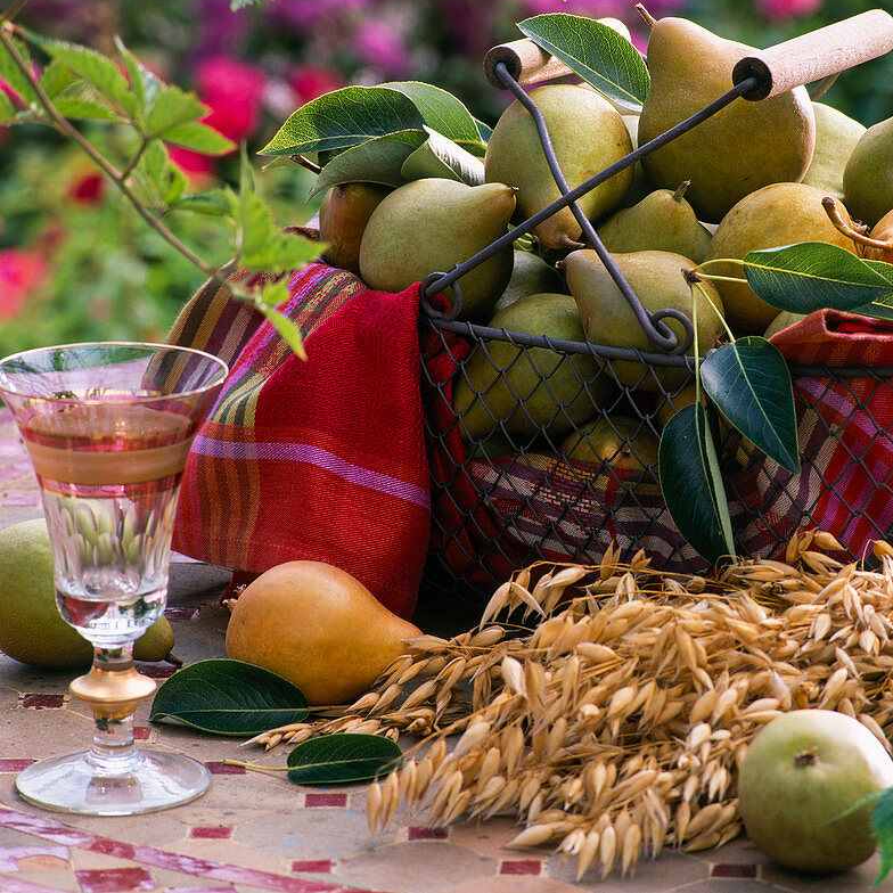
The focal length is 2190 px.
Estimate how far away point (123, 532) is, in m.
0.784
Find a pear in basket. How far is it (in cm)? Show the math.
Pixel: (724, 133)
Endpoints: (641, 10), (767, 183)
Span in pixels = √((767 - 641)² + (183 - 10)²) = 214 px
Actual span ≈ 9.2 cm
Distance = focal length × actual span / span in pixels = 2190 × 9.2 / 214 = 94.1 cm
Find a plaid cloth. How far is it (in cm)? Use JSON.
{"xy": [502, 515], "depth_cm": 91.1}
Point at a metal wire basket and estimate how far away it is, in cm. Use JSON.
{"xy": [853, 418], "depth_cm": 86.6}
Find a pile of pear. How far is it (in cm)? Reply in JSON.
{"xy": [683, 231], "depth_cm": 92.7}
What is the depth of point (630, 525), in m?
0.895
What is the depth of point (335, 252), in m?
0.983
